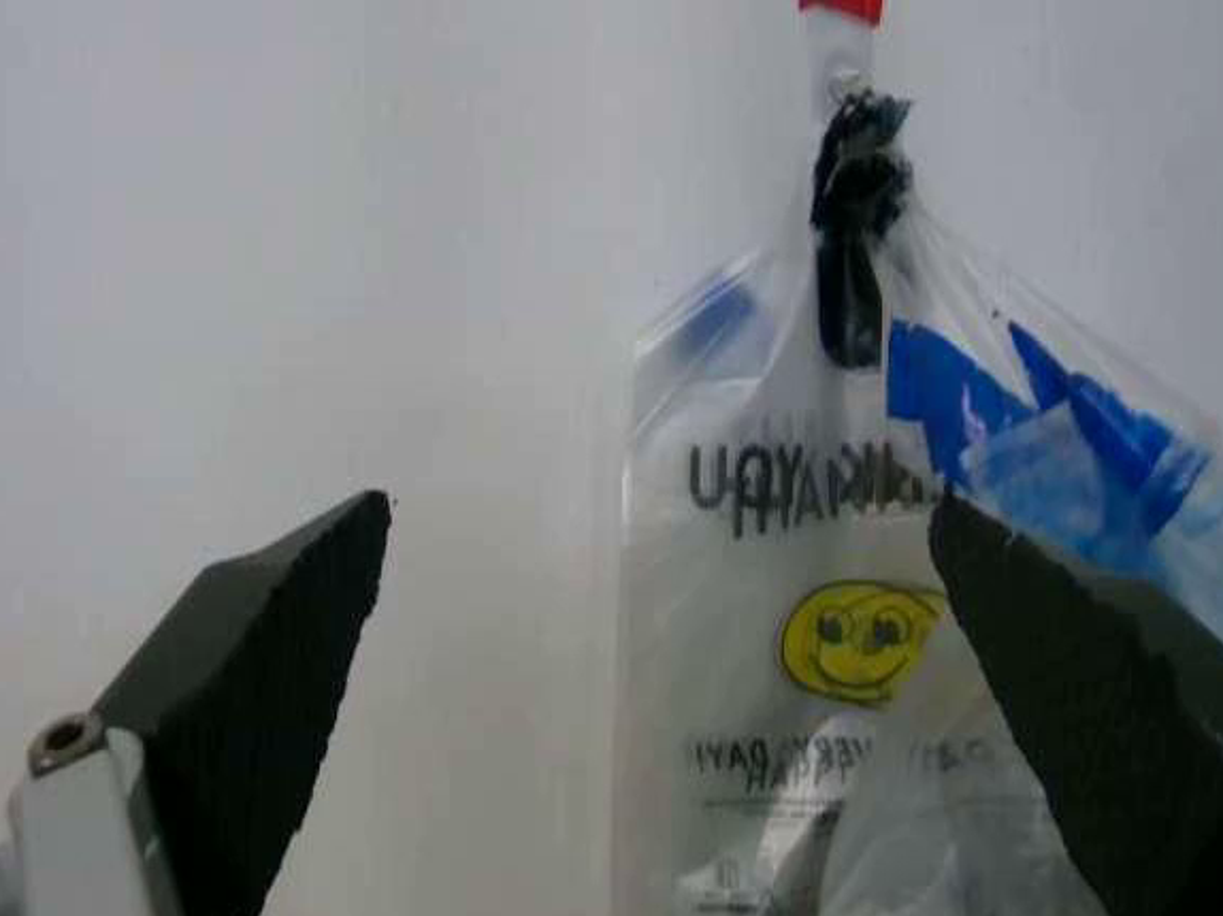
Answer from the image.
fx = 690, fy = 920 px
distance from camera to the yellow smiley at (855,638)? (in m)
Its depth is about 0.449 m.

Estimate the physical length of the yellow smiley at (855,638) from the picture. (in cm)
Maybe 8.6 cm.

